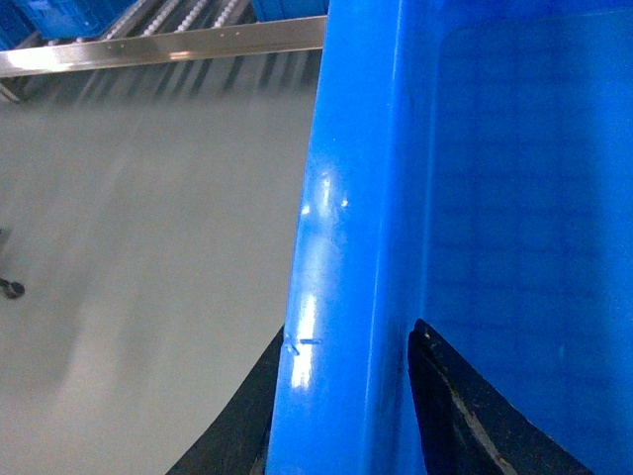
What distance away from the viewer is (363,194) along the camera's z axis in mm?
69

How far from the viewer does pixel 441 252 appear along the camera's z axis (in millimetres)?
217

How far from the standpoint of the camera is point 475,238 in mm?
215

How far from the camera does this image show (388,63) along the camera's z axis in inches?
2.94

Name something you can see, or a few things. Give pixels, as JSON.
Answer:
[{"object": "roller flow rack", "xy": [169, 40]}]

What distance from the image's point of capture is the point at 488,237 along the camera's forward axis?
213 millimetres

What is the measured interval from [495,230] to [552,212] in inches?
1.21

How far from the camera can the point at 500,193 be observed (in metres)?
0.218

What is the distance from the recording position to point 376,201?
6.9 centimetres

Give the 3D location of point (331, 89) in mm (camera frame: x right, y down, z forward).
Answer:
(1, -29, 74)

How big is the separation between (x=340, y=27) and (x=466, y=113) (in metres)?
0.179

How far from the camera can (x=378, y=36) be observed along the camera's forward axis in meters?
0.076

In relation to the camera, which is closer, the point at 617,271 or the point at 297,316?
the point at 297,316

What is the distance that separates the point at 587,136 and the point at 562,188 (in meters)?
0.034

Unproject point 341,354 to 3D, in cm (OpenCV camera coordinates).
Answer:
(0.3, 1.8, 6.6)

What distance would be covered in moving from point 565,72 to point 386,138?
216mm

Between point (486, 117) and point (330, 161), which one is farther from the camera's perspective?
point (486, 117)
